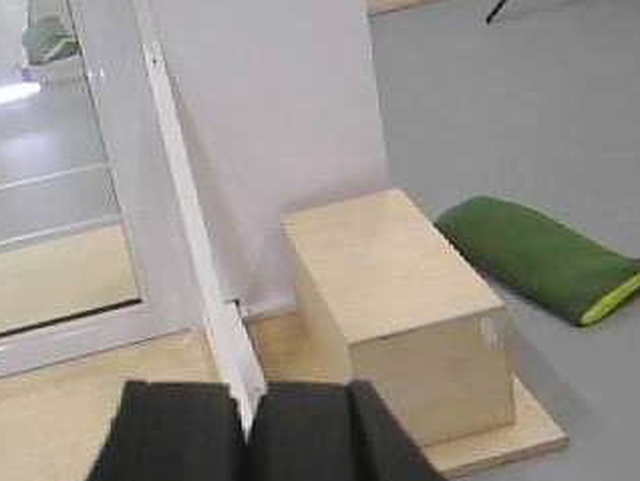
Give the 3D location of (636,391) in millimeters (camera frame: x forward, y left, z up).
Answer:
(1613, -488, -232)

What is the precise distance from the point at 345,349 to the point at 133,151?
1.892 feet

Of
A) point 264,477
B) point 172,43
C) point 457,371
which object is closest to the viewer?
point 264,477

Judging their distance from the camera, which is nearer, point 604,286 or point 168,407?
point 168,407

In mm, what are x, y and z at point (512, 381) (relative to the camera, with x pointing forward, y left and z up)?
(1512, -281, -206)

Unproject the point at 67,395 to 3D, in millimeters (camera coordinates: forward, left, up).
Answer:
(1778, 449, -277)

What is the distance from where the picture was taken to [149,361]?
6.057 feet

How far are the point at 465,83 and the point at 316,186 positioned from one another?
129.5 cm

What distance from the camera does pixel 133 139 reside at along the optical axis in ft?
5.765

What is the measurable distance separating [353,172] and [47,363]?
0.681m

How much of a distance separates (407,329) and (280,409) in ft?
4.371

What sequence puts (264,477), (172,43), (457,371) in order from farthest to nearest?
1. (172,43)
2. (457,371)
3. (264,477)

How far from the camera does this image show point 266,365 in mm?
1782

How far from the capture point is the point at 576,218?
215.7cm

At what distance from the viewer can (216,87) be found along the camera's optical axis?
1772 millimetres

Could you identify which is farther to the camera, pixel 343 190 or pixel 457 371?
pixel 343 190

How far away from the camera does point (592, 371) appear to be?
167.8 cm

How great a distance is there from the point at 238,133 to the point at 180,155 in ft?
0.531

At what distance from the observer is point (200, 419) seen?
0.112 metres

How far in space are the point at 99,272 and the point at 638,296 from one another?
38.54 inches

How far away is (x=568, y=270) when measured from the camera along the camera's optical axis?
1.859 metres

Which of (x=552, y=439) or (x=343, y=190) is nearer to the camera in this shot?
(x=552, y=439)

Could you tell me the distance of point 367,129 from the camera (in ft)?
6.124
